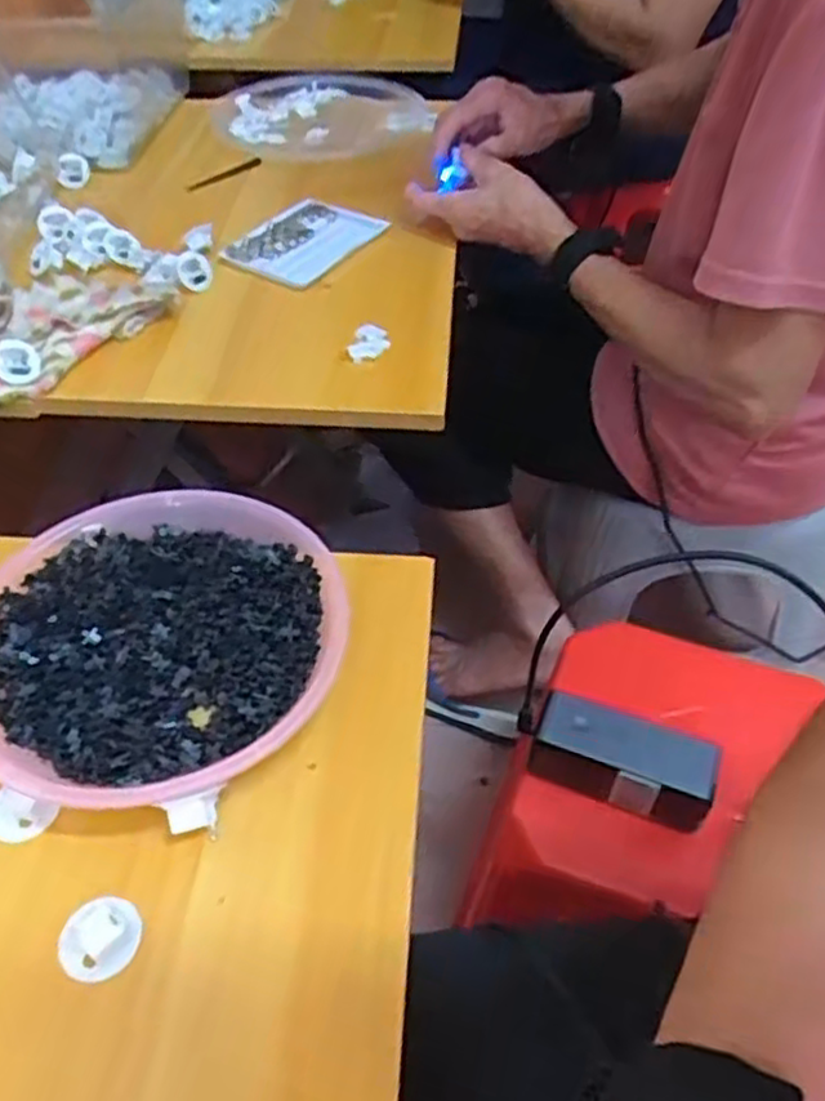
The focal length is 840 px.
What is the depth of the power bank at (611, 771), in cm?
63.9
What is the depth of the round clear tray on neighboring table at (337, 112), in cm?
96.4
